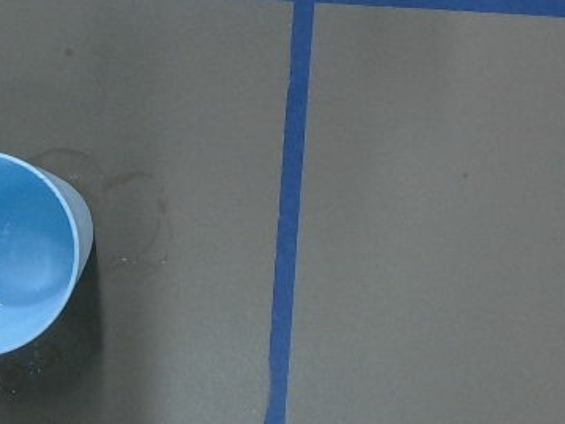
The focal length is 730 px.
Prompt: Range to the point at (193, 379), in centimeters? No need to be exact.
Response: 36 cm

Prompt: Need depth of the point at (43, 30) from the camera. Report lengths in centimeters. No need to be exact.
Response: 34 cm

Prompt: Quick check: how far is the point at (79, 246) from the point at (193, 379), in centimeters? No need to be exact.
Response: 11 cm

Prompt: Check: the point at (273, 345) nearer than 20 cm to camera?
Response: no

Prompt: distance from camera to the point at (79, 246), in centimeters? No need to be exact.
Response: 28 cm

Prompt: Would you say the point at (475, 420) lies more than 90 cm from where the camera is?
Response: no

